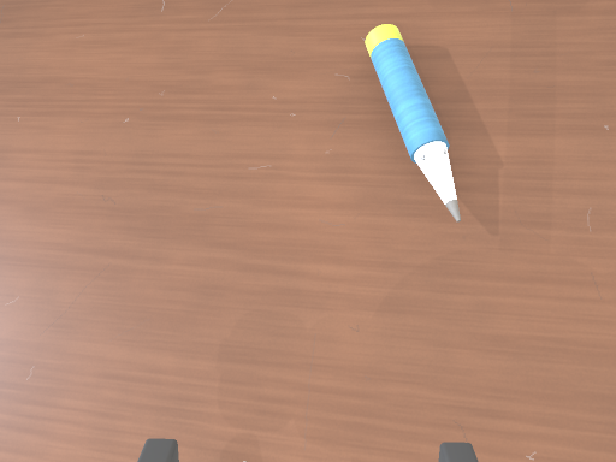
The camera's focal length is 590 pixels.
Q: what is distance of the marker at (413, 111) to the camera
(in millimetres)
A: 238
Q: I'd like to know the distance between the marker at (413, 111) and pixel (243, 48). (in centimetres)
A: 9.9
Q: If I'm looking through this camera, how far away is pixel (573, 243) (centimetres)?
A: 22.0
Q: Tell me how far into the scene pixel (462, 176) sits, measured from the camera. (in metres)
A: 0.239
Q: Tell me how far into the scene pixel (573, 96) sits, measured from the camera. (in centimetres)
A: 24.6
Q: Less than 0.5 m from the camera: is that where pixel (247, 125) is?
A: yes
